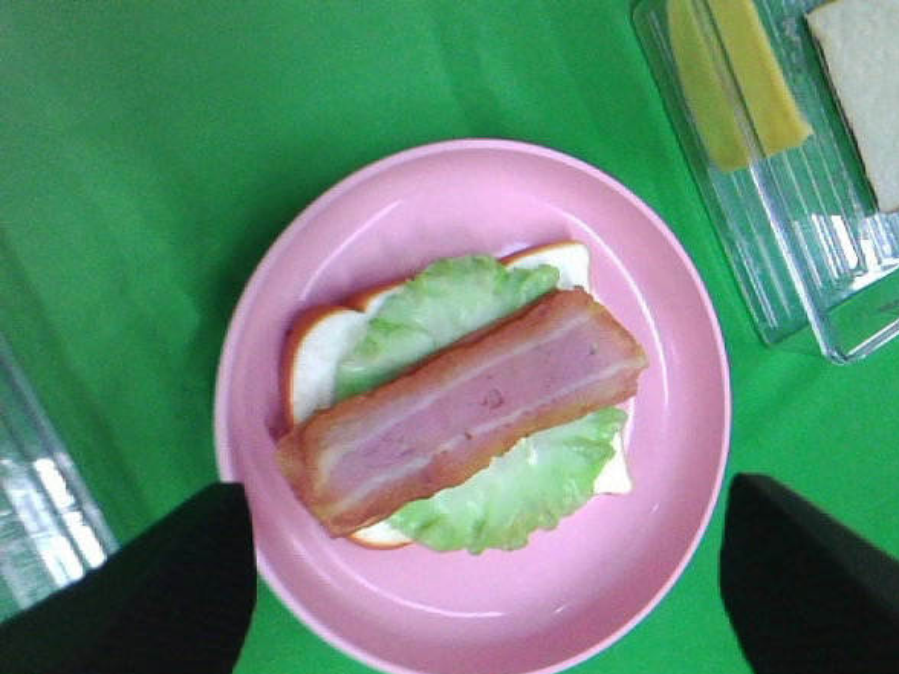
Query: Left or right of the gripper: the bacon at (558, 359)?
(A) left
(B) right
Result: B
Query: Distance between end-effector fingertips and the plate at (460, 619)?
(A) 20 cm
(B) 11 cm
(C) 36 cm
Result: A
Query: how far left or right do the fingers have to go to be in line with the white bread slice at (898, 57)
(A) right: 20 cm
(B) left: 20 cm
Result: A
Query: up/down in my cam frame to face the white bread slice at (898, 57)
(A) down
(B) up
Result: B
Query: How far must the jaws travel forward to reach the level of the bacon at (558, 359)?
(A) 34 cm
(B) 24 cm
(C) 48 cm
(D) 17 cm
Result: D
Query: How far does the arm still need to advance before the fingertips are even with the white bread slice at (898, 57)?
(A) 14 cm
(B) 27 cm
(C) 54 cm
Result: B
